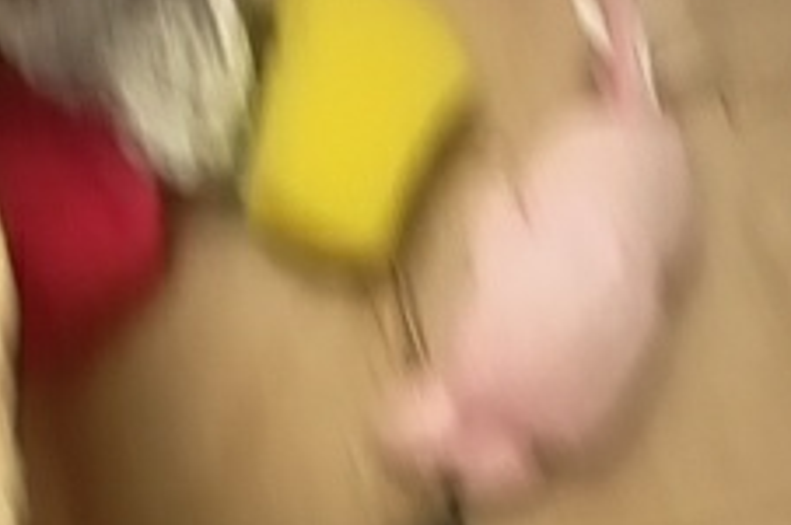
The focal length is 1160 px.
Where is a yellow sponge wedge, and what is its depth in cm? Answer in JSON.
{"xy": [369, 82], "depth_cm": 21.7}
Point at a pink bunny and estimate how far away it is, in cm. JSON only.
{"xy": [579, 246], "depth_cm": 20.7}
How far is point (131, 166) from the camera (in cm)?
22.5
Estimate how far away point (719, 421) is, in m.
0.24
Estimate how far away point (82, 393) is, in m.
0.25
